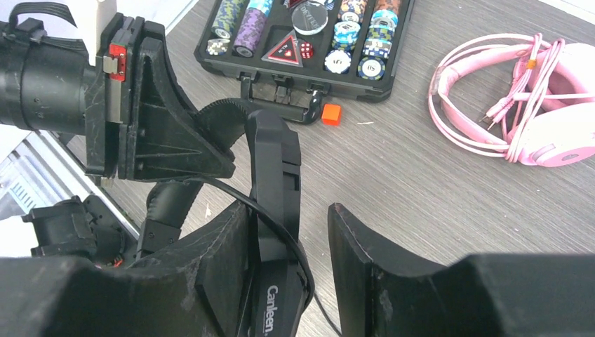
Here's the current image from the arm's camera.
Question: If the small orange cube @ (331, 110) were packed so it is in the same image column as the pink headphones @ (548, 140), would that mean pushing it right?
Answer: yes

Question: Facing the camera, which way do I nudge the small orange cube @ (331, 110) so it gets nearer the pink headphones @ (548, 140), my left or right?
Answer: left

